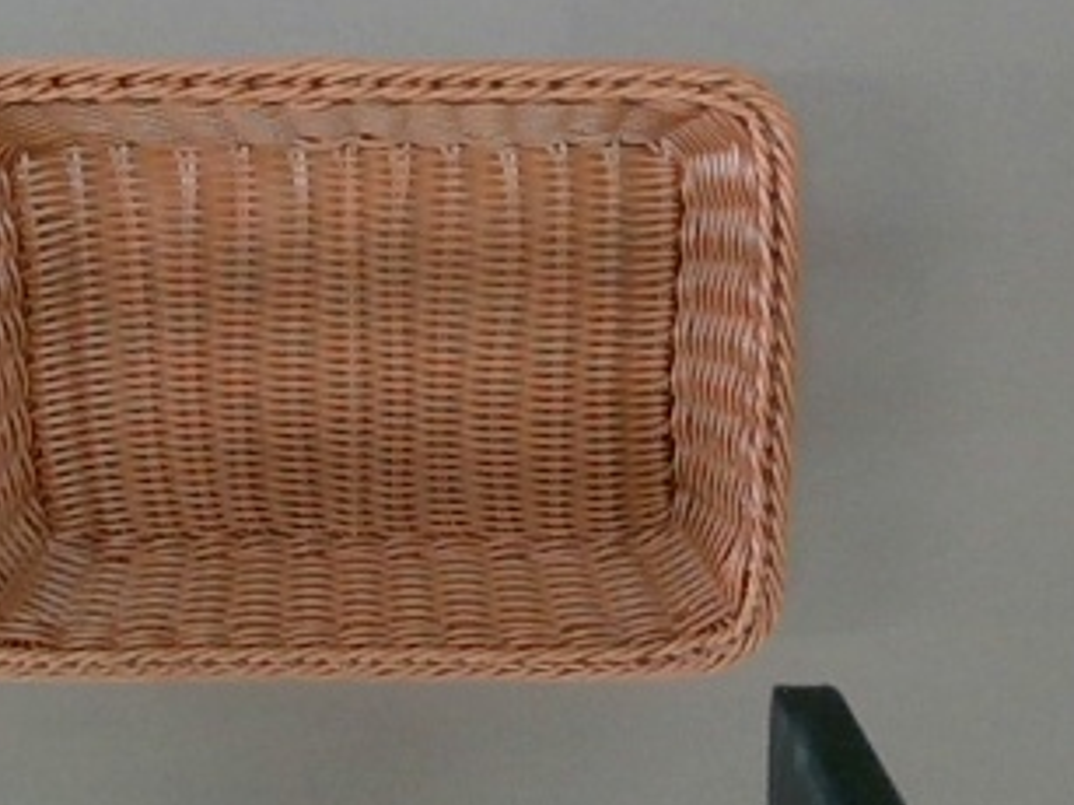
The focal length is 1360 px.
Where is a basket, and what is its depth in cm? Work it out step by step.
Position in the image: (302, 365)
Edge pixels: (335, 64), (335, 673)
Apparent size = 673 − 64 = 609 px
Physical size ≈ 23.7 cm
Distance from the camera = focal length × physical size / apparent size = 1360 × 23.7 / 609 = 52.9 cm
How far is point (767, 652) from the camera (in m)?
0.596
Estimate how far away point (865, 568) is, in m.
0.589
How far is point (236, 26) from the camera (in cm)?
54.9
